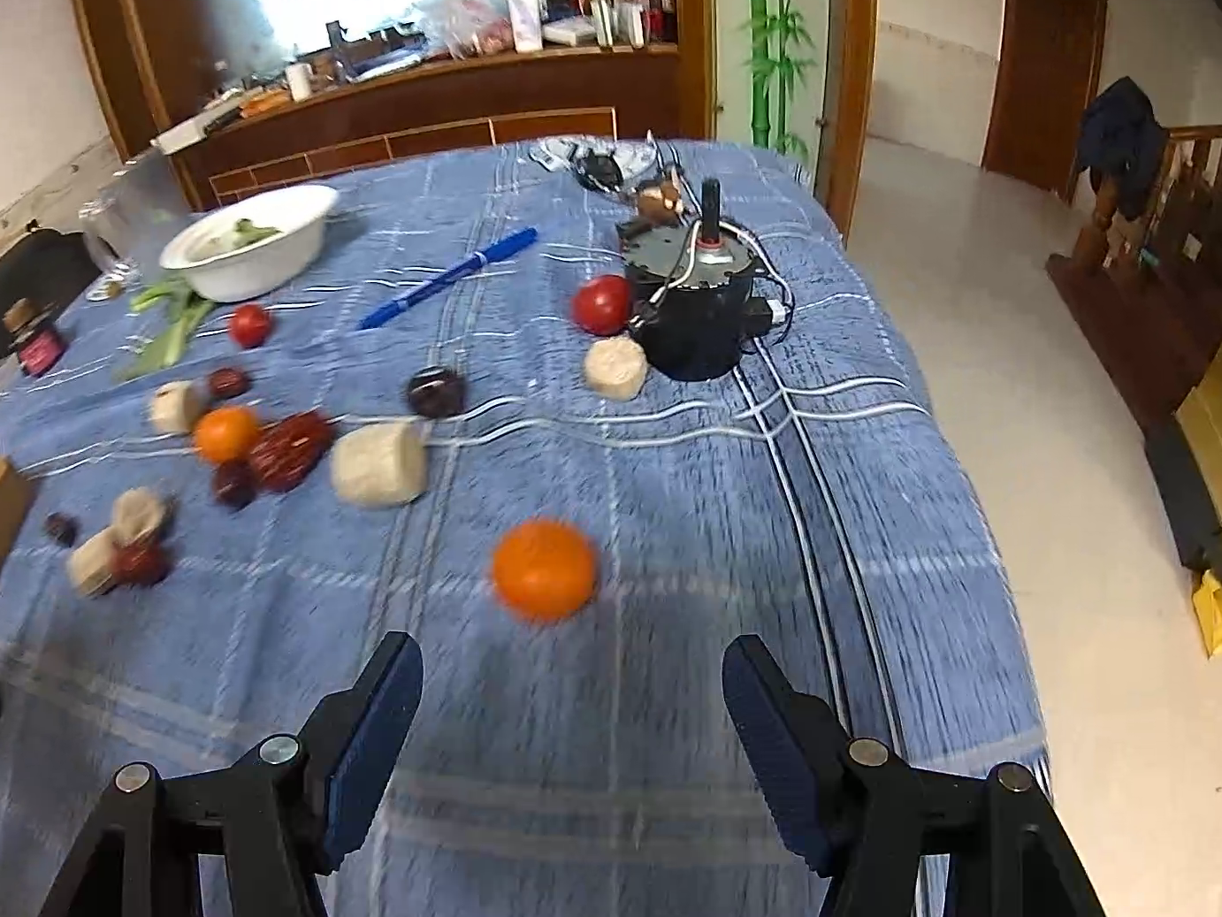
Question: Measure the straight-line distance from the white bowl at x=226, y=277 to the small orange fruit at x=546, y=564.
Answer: 33.8 centimetres

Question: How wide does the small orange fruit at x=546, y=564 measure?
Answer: 3.3 centimetres

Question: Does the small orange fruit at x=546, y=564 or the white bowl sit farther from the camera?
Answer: the white bowl

